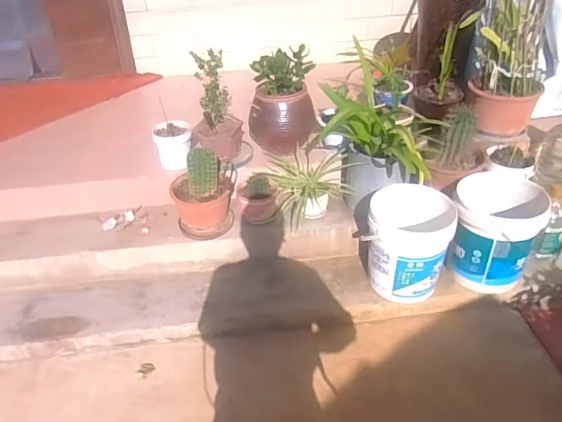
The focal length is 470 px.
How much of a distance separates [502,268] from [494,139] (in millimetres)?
627

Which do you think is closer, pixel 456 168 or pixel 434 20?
pixel 456 168

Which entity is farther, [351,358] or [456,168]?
[456,168]

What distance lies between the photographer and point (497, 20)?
1911 mm

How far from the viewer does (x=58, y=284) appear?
185.6 centimetres

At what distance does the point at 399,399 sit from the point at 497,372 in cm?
35.1

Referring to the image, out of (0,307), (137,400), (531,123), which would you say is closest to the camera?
(137,400)

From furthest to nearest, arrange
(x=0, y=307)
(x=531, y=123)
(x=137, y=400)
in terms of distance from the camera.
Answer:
(x=531, y=123), (x=0, y=307), (x=137, y=400)

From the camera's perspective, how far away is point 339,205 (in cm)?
196.4

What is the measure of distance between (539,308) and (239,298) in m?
1.148

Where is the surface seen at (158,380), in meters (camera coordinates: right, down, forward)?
(-0.428, 0.592, 1.640)

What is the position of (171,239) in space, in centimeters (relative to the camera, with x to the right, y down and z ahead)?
(-43.9, 11.2, 186.1)

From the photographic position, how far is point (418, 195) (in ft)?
5.630

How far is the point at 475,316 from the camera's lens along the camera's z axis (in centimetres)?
183.1

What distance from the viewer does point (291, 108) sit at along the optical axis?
6.286 feet

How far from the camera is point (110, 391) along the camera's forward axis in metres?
1.621

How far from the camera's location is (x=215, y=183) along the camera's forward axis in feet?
5.850

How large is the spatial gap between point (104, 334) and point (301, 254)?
813 mm

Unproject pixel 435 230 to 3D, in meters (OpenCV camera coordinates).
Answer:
(0.523, 0.064, 1.625)

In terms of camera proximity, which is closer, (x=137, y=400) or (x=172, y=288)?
(x=137, y=400)

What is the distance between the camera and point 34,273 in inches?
72.73

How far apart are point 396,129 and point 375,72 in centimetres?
76.0

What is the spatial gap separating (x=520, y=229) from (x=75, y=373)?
162.6 cm
